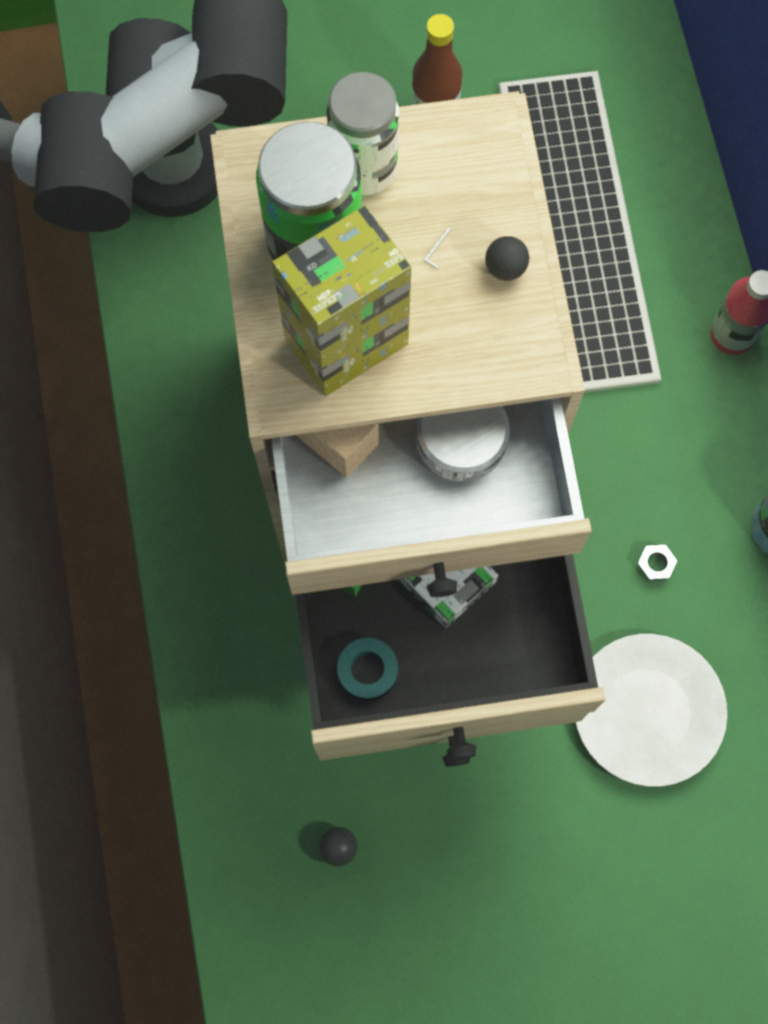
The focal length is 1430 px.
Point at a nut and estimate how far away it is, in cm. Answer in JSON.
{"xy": [663, 556], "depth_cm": 167.0}
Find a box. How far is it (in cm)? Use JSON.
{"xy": [344, 299], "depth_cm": 111.0}
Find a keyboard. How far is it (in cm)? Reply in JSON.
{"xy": [590, 230], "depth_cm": 178.3}
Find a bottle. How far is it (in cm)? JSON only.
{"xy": [742, 315], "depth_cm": 165.6}
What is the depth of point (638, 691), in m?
1.633
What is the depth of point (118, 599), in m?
2.413
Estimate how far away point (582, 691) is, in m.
1.283
